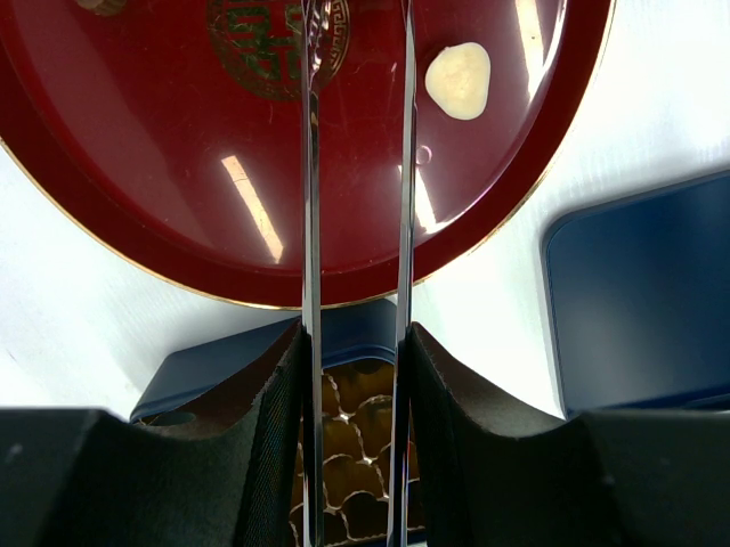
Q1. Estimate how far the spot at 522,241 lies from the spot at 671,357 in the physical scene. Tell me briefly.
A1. Looks like 0.150 m.

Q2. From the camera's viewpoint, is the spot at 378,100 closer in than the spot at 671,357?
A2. yes

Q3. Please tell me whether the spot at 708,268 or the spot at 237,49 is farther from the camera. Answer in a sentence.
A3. The spot at 708,268 lies farther out.

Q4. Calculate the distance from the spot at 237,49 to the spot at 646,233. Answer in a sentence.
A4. They're about 0.253 m apart.

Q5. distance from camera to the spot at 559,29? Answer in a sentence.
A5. It's about 0.213 m away.

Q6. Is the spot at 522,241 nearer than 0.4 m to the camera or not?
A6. yes

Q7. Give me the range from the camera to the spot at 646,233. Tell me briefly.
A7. 0.268 m or so.

